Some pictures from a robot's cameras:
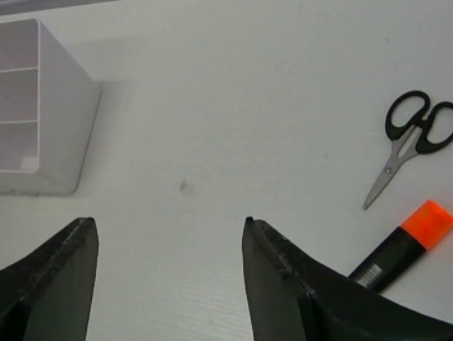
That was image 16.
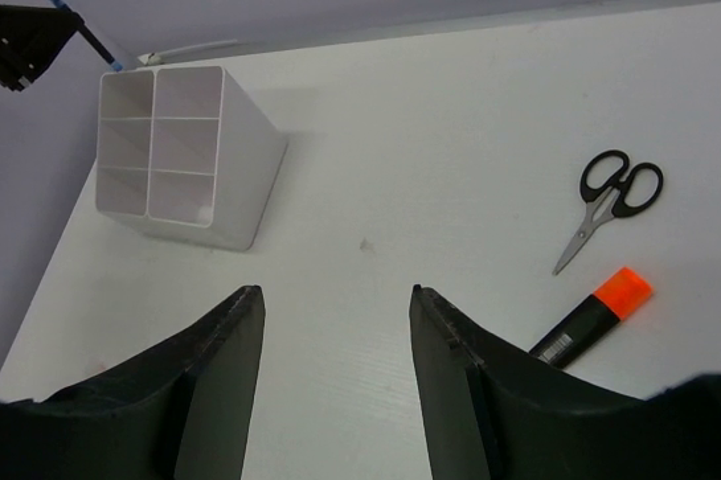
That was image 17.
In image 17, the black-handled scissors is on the right.
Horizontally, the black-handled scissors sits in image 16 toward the right.
